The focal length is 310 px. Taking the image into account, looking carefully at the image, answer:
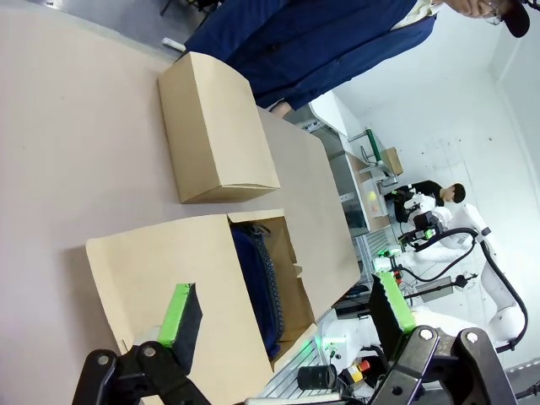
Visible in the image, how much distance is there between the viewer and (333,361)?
97.8 cm

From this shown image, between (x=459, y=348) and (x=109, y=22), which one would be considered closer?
(x=459, y=348)

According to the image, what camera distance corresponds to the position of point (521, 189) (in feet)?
8.001

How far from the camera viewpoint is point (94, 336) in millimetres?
287

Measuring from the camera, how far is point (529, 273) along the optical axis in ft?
7.592

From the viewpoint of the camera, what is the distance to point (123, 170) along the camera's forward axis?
15.38 inches

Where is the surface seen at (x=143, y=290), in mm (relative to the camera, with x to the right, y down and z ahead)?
(-132, 88, 295)

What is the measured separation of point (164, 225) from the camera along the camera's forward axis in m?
0.337

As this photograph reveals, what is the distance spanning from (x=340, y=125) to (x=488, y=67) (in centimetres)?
232.3

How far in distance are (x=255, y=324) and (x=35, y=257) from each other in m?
0.293

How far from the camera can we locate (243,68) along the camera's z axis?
2.497 ft

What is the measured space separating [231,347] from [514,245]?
334.1cm

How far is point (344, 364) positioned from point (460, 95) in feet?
10.350

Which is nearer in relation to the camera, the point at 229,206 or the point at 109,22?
the point at 229,206

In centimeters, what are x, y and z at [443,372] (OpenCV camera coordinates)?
(6.1, 5.8, 8.4)

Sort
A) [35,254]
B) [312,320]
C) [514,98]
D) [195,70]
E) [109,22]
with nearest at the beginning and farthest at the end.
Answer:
1. [35,254]
2. [195,70]
3. [312,320]
4. [109,22]
5. [514,98]

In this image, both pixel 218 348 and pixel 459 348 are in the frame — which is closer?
pixel 459 348

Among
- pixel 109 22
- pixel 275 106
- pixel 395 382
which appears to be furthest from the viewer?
pixel 109 22

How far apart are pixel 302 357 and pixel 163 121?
2.613 ft

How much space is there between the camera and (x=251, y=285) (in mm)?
458

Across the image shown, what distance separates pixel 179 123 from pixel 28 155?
0.247 metres

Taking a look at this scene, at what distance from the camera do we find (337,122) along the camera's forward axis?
5.988 feet

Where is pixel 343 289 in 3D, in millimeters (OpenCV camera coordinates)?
(246, 276, 974)
